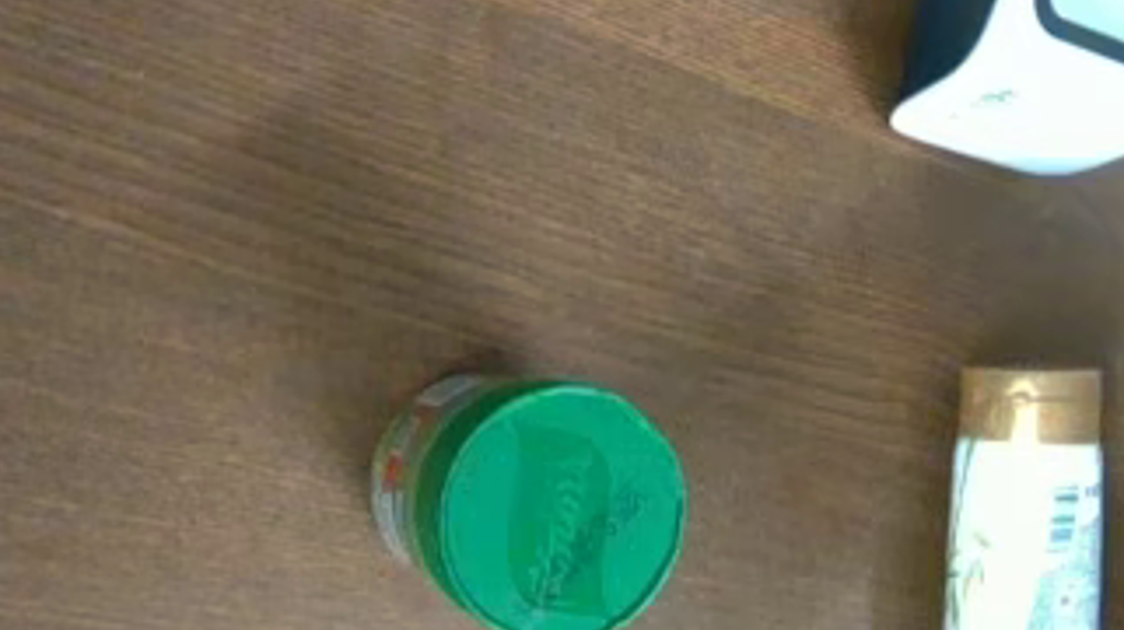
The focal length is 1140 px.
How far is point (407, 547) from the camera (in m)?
0.308
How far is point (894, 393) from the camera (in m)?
0.418
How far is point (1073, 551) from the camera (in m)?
0.405
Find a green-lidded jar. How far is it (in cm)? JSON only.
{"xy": [526, 463], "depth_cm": 27.6}
